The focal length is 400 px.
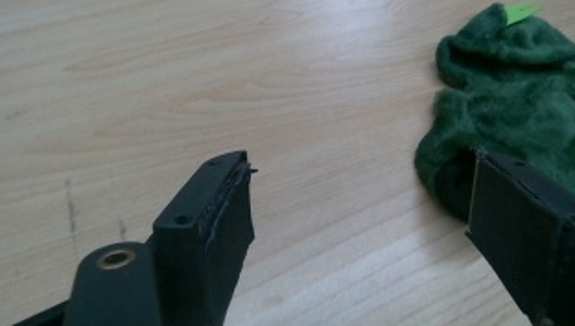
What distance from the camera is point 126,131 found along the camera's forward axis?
228 mm

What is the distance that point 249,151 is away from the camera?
22.2 cm

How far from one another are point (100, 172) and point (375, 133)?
14.9 cm

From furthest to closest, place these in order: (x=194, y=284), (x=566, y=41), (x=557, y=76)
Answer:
(x=566, y=41), (x=557, y=76), (x=194, y=284)

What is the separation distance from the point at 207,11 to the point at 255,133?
0.365 feet

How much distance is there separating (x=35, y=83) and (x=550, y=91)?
0.30 metres

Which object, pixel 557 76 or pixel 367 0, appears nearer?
pixel 557 76

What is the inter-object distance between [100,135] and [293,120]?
0.349ft

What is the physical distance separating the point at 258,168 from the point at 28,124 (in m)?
0.13

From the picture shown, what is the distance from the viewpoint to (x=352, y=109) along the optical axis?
0.24m

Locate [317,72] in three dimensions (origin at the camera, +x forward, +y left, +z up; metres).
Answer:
(0.255, -0.020, 0.058)

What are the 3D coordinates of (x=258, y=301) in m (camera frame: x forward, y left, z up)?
(0.180, 0.012, -0.061)

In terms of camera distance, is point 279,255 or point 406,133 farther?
point 406,133

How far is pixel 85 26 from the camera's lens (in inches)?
10.74

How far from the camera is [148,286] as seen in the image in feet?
0.21

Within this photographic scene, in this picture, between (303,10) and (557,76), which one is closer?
(557,76)

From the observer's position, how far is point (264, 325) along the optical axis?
175 millimetres

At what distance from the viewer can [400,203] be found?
206 millimetres

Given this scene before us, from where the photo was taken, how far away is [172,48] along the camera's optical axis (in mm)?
263

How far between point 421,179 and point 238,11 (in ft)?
0.57

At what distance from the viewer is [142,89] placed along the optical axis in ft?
0.80

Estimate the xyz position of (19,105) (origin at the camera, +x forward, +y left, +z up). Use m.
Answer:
(0.237, 0.150, 0.032)

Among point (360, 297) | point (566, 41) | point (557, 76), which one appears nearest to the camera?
point (360, 297)
